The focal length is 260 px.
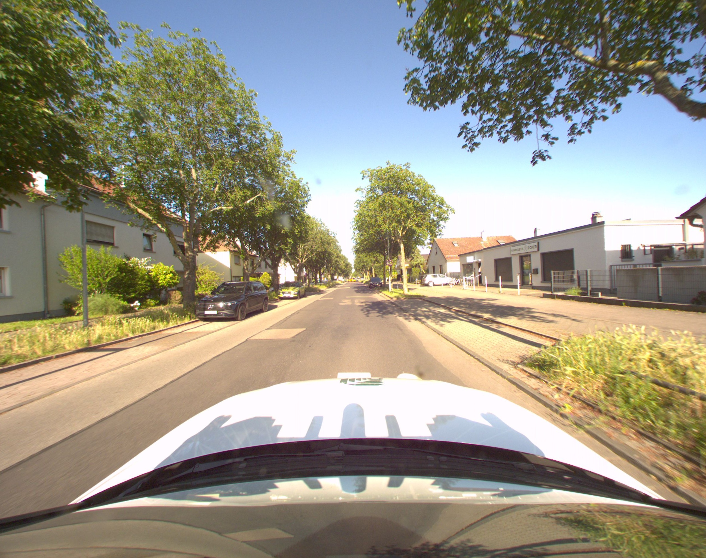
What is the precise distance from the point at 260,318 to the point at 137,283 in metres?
10.7

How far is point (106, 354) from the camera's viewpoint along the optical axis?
20.9ft

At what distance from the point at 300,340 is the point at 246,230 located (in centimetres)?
2071

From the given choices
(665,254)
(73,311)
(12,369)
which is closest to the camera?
(12,369)

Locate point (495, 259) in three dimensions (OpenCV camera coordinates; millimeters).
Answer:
(11880, -1526, 22792)

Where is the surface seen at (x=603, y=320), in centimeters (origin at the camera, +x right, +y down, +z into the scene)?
(666, 115, 716)

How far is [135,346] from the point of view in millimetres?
7048

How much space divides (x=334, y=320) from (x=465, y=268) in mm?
24533

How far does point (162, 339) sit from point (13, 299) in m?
10.9

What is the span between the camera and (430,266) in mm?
41998

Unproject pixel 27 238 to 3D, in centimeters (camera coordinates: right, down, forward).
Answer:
(-1599, -186, 1281)

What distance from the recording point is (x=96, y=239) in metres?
16.7

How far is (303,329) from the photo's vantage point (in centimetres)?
810

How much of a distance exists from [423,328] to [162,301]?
66.0 ft

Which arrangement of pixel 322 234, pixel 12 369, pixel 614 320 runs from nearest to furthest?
pixel 12 369, pixel 614 320, pixel 322 234

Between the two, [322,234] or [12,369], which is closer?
[12,369]

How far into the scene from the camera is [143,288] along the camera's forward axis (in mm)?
16491

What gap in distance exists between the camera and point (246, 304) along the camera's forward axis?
1177 cm

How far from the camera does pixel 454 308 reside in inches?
450

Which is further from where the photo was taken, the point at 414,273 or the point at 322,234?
the point at 414,273

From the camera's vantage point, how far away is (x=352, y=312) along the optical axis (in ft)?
39.0

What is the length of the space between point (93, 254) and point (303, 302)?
11.8 metres

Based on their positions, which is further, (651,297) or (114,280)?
(114,280)
